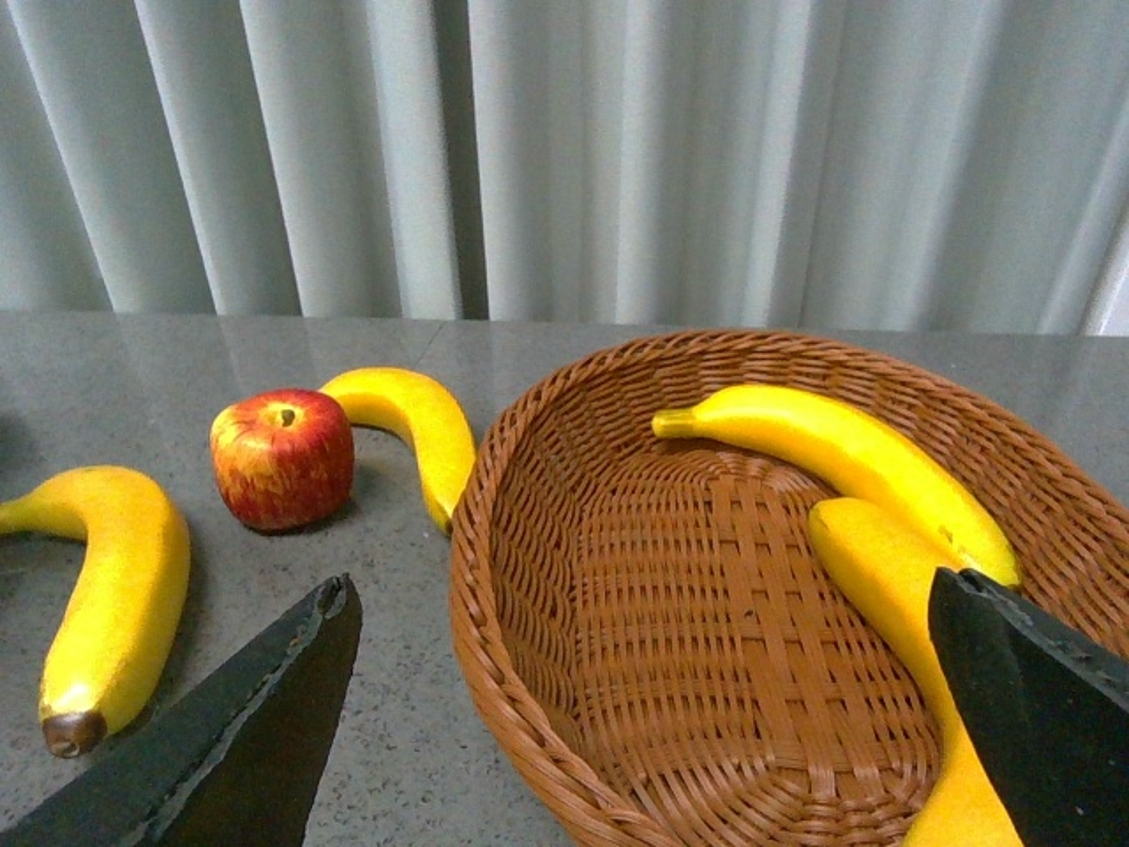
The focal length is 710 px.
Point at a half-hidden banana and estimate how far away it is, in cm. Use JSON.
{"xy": [814, 431], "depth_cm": 36.9}
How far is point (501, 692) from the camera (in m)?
0.195
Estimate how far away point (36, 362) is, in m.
0.553
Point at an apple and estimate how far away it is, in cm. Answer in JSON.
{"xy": [279, 442], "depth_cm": 34.0}
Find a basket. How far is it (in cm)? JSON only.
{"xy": [672, 671], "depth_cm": 27.3}
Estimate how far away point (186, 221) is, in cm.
63.6
